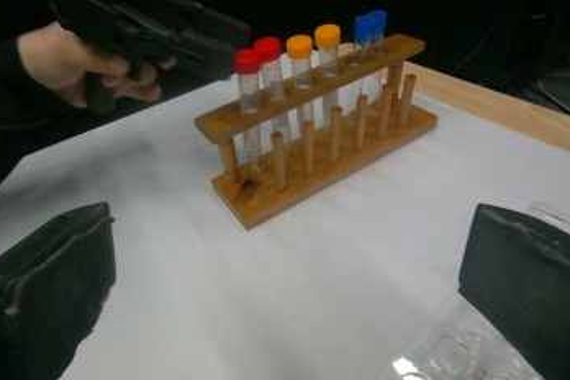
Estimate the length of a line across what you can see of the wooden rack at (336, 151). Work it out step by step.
True span ≈ 19.8 cm
Opposite edges: (221, 173), (414, 86)
Span in the image = √((414 - 221)² + (173 - 86)²) = 212 px
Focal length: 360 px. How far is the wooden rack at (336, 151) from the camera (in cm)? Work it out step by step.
Distance from the camera = focal length × true span / span in the image = 360 × 19.8 / 212 = 33.6 cm
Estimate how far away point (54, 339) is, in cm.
6.4
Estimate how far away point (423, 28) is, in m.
1.404
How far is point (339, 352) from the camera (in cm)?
22.7
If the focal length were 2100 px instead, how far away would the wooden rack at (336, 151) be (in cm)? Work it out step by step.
Distance from the camera = focal length × true span / span in the image = 2100 × 19.8 / 212 = 196.1 cm
